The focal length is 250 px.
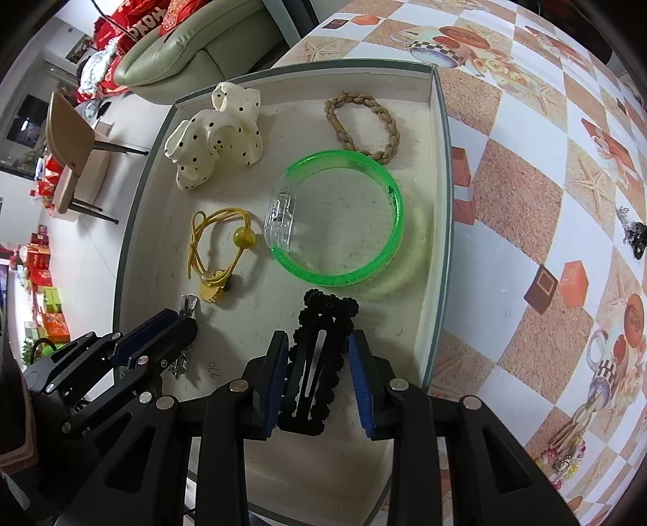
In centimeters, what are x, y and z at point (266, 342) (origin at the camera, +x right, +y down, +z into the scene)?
(-3.0, 3.9, 14.1)

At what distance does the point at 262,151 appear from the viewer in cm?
15.7

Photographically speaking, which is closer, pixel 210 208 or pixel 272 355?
pixel 272 355

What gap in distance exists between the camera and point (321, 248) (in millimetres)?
138

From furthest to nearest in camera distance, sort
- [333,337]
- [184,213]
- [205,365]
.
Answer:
1. [184,213]
2. [205,365]
3. [333,337]

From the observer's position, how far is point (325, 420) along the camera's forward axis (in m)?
0.129

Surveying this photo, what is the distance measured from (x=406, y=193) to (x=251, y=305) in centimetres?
11.2

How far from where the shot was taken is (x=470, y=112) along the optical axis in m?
0.122

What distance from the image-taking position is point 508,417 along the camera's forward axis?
0.100 m

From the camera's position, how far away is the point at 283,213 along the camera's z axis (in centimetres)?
13.7

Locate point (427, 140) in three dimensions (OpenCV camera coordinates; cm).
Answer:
(6.9, -8.5, 12.7)

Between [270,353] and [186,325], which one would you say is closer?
[270,353]

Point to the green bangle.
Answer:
[343,218]

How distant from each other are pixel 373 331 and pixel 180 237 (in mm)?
154

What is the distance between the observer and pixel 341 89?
138 mm

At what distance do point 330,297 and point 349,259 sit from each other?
0.024 m

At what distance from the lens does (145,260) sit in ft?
0.560

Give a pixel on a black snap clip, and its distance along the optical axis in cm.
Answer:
(313,364), 12.8 cm

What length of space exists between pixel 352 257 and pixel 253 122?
10.4 cm
